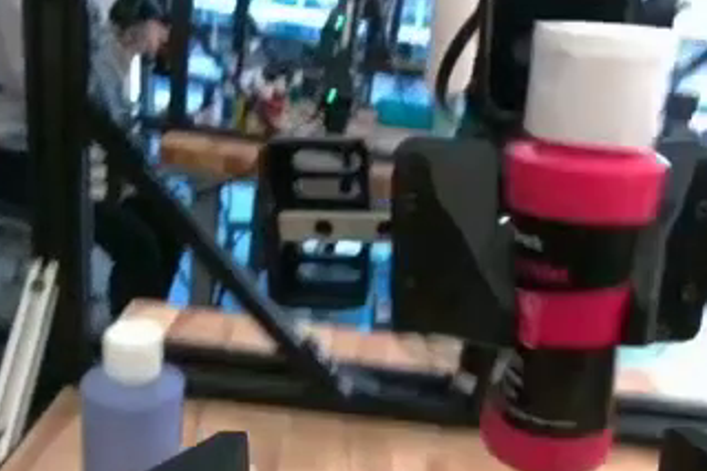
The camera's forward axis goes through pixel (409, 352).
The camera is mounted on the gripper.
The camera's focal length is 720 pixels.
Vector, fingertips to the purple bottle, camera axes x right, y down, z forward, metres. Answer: (-0.143, 0.002, 0.240)
